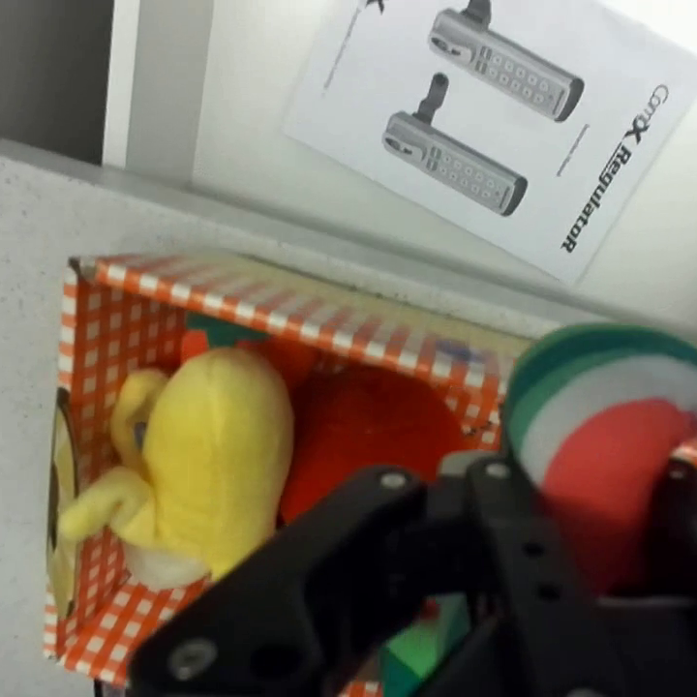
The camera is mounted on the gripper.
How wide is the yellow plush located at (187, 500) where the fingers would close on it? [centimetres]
7
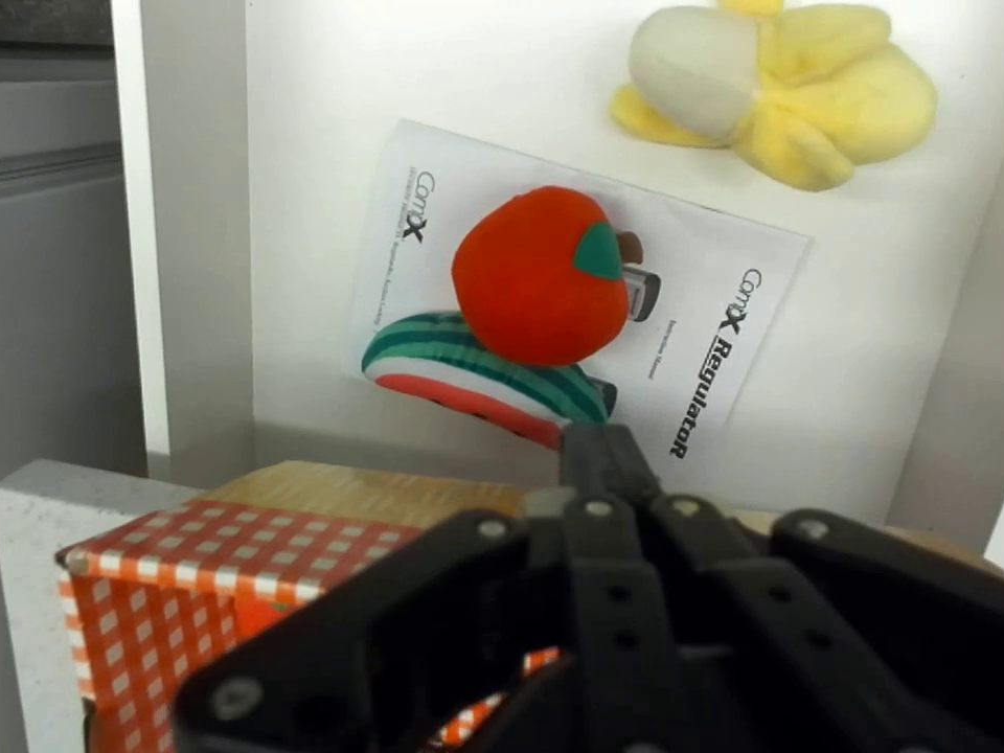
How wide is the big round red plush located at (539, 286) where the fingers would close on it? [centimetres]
7
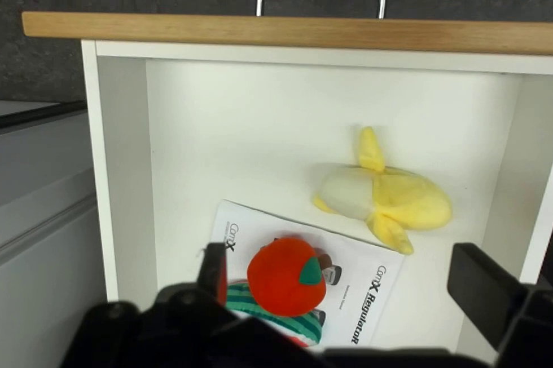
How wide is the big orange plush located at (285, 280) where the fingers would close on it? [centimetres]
7
